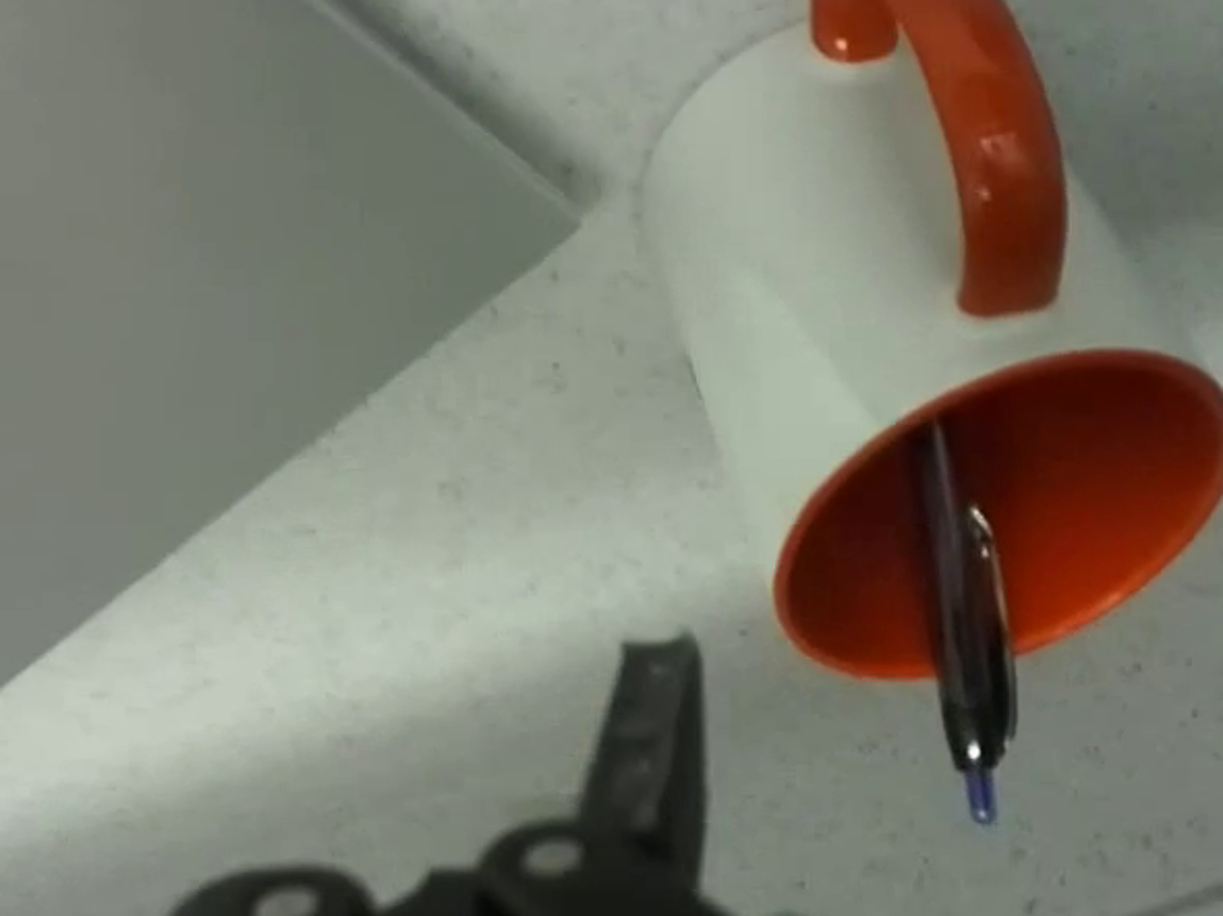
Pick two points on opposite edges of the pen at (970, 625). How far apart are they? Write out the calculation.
Actual span ≈ 6.6 cm
Edges: (954, 465), (990, 824)
Apparent span = √((990 - 954)² + (824 - 465)²) = 361 px
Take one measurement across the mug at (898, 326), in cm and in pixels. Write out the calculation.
Actual span ≈ 12.5 cm
Edges: (744, 51), (1070, 631)
Apparent span = √((1070 - 744)² + (631 - 51)²) = 665 px
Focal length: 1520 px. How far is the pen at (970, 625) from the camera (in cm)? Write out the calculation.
Distance from the camera = focal length × actual span / apparent span = 1520 × 6.6 / 361 = 27.8 cm
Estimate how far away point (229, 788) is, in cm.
42.0
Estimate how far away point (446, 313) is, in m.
0.290
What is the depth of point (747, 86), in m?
0.279
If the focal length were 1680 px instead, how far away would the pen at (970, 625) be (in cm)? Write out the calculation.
Distance from the camera = focal length × actual span / apparent span = 1680 × 6.6 / 361 = 30.7 cm
